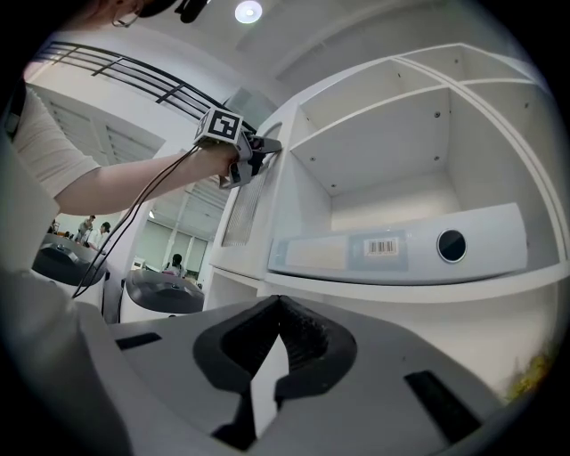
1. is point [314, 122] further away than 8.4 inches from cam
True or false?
True.
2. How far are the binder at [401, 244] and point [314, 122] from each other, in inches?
23.7 inches.
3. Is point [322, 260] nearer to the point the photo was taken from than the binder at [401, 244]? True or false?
False.
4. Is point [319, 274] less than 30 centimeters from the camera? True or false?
True.
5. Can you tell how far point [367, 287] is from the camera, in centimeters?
11.3 centimeters.
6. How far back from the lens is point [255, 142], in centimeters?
27.0 centimeters.
